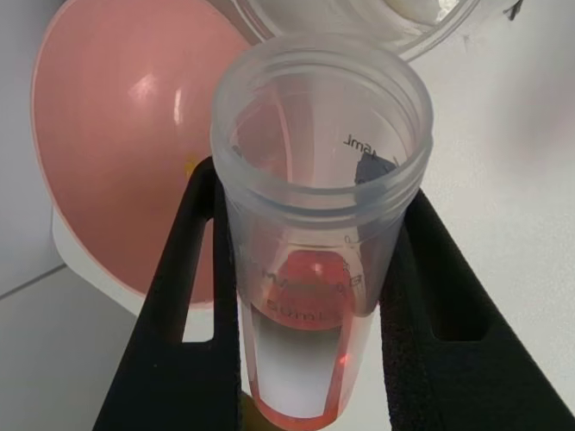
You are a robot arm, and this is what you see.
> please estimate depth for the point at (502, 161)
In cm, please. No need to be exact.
about 25 centimeters
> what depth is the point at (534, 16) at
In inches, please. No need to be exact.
about 9 inches
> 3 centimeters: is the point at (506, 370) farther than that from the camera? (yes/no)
yes
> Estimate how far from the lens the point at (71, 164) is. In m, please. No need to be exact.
about 0.29 meters
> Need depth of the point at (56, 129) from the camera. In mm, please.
about 279 millimeters
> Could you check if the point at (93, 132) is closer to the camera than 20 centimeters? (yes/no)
no
